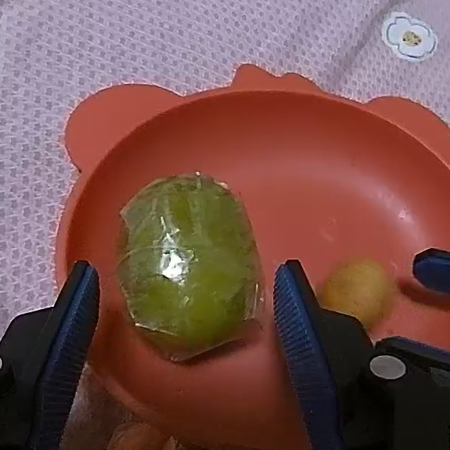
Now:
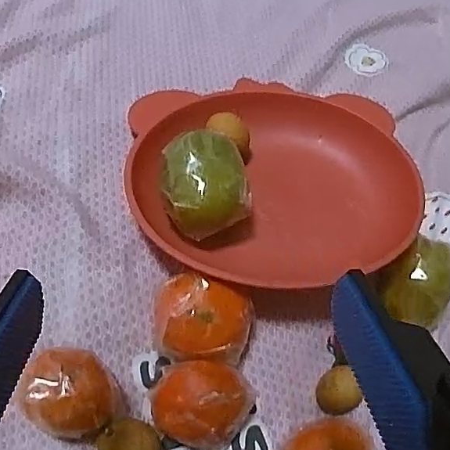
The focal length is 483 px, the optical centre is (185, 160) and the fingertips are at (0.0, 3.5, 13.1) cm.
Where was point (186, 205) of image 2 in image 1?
[157, 327]
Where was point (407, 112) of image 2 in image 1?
out of view
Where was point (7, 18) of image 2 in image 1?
out of view
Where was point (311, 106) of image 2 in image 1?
[345, 116]
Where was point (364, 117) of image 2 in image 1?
[420, 138]
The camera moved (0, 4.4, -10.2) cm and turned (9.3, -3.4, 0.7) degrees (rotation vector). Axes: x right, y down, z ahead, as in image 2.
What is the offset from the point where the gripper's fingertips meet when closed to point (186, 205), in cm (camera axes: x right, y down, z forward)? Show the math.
In image 1: (157, 327)
Lens distortion: small
Corrected for the turn = (157, 327) rotated by (-9.3, 3.4, -0.7) degrees = (187, 421)
Disparity in y = 421 − 205 = 216 px
Pixels from centre = 421 − 160 = 261 px
Depth = (focal length × move down − pixels from centre × move ahead) / disparity = (483 × 4.4 − 261 × (-10.2)) / 216 = (2125.2 − (-2662.2)) / 216 = 4787.4 / 216 = 22.2 cm
Right of the camera = (x − centre x) × depth / focal length = (186 − 185) × 22.2 / 483 = 0.0 cm
Down from the camera = (y − centre y) × depth / focal length = (205 − 160) × 22.2 / 483 = 2.1 cm
Offset = (right, down, depth) − fingertips = (0.0, 2.1, 22.2) − (0.0, 3.5, 13.1) = (0.0, -1.4, 9.1) cm
If I closed now, would that point be between the fingertips? no
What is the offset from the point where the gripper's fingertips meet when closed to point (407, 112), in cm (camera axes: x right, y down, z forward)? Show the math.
In image 1: out of view, so can't triangulate
Depth ≈ 30.9 cm
Right of the camera ≈ 15.4 cm
Down from the camera ≈ -3.4 cm
Offset = (right, down, depth) − fingertips = (15.4, -3.4, 30.9) − (0.0, 3.5, 13.1) = (15.4, -6.9, 17.8) cm
If I closed now, would that point be between the fingertips? no
